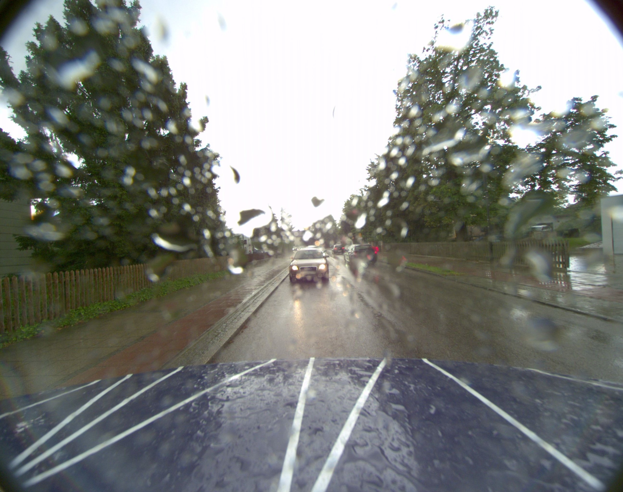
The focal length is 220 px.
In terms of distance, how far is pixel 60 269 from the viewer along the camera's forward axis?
952 centimetres

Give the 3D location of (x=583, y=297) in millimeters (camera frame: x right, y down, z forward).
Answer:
(6628, 1207, 5358)

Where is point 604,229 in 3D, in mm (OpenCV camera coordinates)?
(13118, -854, 9842)

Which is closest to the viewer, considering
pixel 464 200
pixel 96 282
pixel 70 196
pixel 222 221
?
pixel 96 282

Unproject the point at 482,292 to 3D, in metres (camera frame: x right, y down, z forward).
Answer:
(5.21, 1.35, 6.73)

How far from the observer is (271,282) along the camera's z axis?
379 inches

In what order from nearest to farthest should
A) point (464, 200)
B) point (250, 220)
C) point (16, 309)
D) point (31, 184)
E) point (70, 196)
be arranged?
point (16, 309) → point (31, 184) → point (70, 196) → point (464, 200) → point (250, 220)

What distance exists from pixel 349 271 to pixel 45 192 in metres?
12.3

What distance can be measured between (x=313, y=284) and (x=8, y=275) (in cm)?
1039

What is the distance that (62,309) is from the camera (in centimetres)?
438

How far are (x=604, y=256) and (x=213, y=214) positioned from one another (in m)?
19.4

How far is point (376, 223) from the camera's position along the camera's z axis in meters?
26.3

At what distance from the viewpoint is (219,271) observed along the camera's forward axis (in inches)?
462

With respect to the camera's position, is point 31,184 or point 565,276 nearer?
point 31,184

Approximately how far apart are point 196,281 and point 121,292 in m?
3.45

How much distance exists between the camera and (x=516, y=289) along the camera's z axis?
261 inches

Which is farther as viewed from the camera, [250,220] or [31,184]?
[250,220]

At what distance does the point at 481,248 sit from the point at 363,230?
27.6 meters

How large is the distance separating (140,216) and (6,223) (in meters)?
4.98

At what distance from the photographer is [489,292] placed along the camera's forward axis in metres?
6.59

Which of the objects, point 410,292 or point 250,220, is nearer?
point 410,292

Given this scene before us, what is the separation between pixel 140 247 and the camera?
744 centimetres

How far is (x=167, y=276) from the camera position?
7.60m
